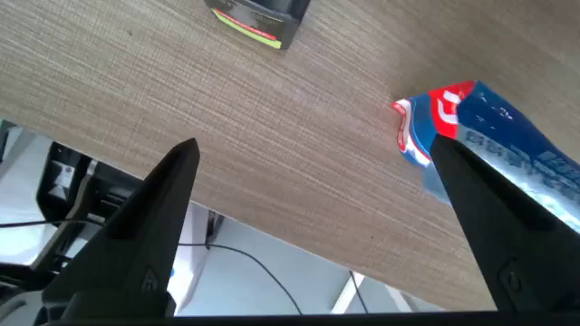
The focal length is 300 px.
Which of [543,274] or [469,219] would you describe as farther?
[469,219]

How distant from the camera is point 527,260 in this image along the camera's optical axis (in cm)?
7.3

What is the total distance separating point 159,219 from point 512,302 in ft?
0.327

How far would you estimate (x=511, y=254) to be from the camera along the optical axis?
0.079 metres

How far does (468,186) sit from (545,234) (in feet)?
0.091

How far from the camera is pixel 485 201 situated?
89mm

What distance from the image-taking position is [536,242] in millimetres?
71

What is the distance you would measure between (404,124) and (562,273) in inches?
8.03

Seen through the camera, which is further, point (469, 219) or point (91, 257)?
point (469, 219)

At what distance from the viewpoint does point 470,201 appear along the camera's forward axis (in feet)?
0.317

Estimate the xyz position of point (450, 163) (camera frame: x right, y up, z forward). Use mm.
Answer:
(59, -1, 108)

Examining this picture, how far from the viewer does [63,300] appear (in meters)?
0.061

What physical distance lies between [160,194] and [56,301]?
0.115 feet

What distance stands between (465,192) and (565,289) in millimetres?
39

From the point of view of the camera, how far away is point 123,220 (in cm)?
7.8

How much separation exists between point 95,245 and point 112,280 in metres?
0.011

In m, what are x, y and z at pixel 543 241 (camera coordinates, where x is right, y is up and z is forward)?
(0.061, -0.019, 0.071)

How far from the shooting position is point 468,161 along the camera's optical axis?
100 millimetres

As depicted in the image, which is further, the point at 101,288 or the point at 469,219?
the point at 469,219

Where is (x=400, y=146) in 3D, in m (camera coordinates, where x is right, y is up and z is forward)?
(0.102, 0.014, 0.273)

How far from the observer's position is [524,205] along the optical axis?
80 mm
